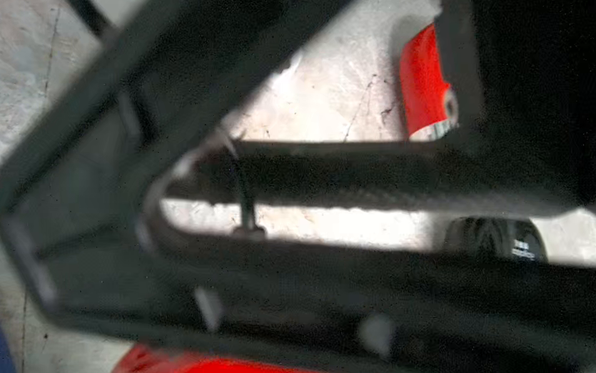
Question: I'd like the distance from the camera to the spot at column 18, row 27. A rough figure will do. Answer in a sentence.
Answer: The spot at column 18, row 27 is at a depth of 16cm.

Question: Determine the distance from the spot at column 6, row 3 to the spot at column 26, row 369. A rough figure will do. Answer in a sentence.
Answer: The straight-line distance between the spot at column 6, row 3 and the spot at column 26, row 369 is 13cm.

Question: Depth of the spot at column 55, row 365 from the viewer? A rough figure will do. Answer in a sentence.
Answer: Seen from the camera, the spot at column 55, row 365 lies at a depth of 14cm.

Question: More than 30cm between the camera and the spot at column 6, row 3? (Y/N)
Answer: N

